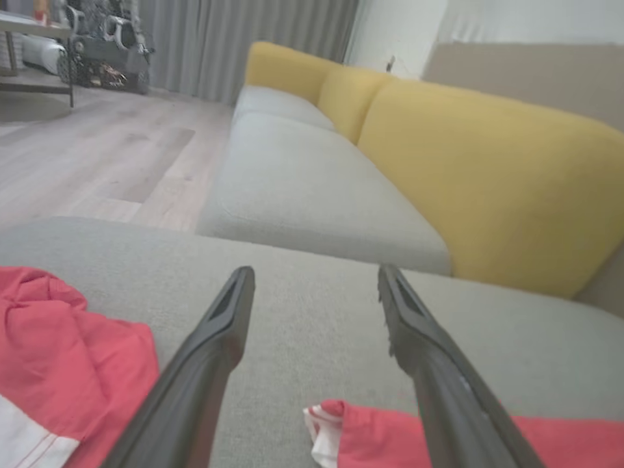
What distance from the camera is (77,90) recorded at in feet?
7.796

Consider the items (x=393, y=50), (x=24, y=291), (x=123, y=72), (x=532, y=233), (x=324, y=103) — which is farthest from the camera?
(x=123, y=72)

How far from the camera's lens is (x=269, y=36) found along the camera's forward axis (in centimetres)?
318.7

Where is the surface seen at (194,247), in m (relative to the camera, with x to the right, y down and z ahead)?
(-0.150, 0.018, 0.407)

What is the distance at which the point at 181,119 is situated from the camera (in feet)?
7.743

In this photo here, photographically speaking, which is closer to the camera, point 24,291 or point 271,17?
point 24,291

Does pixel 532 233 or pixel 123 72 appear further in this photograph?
pixel 123 72

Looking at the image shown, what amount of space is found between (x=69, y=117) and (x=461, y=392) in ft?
7.634

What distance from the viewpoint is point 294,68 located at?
101.06 inches

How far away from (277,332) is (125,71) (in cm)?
317.2

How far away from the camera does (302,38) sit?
3.240 meters

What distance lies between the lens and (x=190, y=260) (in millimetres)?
375

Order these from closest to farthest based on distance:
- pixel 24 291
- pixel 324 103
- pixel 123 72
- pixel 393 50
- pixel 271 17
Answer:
pixel 24 291
pixel 393 50
pixel 324 103
pixel 123 72
pixel 271 17

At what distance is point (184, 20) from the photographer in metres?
3.019

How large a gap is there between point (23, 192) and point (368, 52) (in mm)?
2510

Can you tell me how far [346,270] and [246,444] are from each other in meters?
0.271

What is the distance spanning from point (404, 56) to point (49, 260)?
216.9cm

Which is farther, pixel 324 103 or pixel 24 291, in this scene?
pixel 324 103

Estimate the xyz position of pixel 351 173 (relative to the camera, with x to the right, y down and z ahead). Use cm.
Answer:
(11.6, -17.5, 92.6)

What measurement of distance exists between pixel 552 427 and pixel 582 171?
523 mm

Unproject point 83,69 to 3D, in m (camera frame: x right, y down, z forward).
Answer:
(-1.801, -1.302, 2.497)

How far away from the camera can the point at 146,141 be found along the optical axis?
178.3cm

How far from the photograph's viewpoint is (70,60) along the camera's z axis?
2211mm
